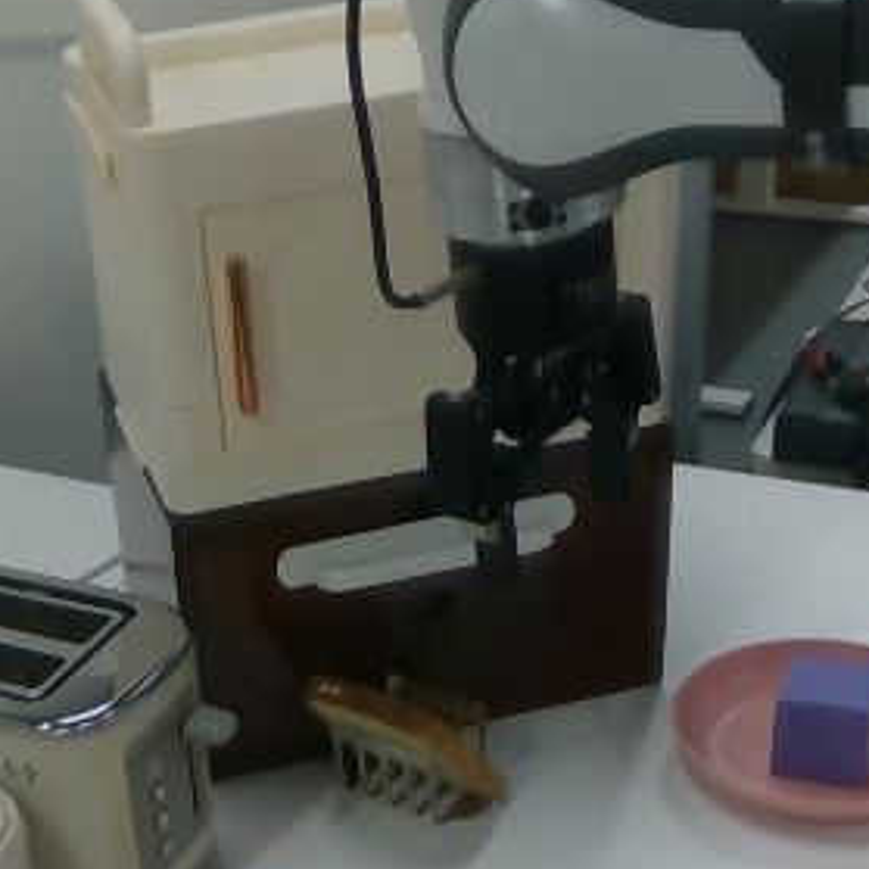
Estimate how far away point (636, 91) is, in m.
0.660
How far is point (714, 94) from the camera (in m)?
0.649
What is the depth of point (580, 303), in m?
0.850
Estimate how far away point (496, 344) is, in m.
0.865
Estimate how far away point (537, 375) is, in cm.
88.2
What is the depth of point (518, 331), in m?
0.856
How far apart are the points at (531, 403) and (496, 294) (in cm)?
5.9
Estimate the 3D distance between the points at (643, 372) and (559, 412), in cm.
7.6
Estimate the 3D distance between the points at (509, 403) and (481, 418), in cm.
2.2
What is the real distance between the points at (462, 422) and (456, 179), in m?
0.107
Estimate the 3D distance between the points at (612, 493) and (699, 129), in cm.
32.7
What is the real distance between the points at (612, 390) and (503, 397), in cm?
7.4
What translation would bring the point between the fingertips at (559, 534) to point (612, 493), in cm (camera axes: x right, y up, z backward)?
3.0, 2.2, -2.1
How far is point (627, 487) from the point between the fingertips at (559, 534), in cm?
4.6
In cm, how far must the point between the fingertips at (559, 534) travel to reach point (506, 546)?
5.4
